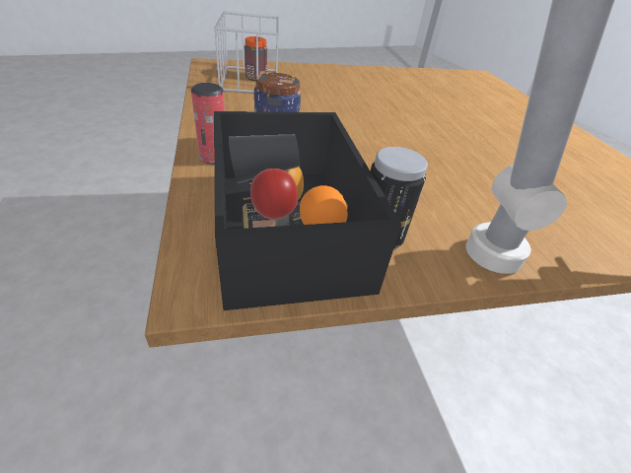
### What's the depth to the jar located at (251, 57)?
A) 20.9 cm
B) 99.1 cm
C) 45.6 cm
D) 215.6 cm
B

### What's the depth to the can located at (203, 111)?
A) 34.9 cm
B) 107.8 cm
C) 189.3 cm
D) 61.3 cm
D

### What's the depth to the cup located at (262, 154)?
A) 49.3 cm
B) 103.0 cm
A

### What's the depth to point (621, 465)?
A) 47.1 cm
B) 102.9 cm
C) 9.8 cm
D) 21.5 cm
B

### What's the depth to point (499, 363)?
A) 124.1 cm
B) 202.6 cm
A

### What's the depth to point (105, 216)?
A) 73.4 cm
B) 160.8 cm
B

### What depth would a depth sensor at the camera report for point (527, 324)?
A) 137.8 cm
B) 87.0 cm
A

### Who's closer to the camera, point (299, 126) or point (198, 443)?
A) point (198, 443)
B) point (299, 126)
B

